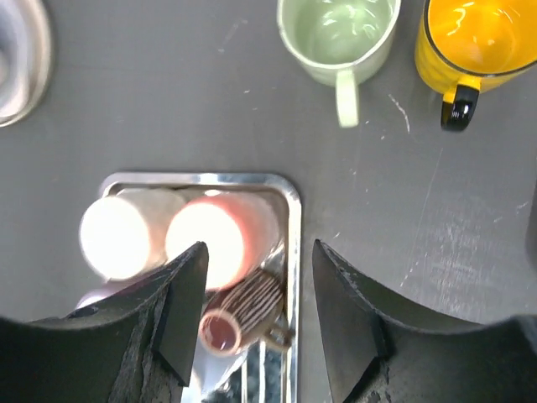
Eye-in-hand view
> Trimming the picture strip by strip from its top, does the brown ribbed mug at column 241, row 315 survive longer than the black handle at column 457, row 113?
Yes
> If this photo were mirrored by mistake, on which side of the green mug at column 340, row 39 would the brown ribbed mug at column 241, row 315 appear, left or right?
Right
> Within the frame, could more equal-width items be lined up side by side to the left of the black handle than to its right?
Yes
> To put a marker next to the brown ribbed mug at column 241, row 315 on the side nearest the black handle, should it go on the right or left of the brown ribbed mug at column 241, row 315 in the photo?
Right
